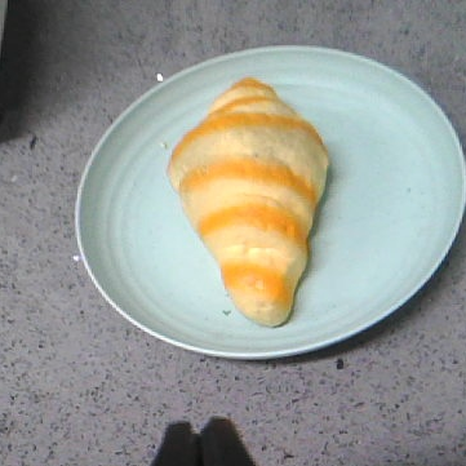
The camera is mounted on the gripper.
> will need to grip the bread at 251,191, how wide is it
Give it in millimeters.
79 mm
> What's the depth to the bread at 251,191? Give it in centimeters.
30.7 cm
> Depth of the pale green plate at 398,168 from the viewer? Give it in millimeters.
342 mm
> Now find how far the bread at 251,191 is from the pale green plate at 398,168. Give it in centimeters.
9.0 cm
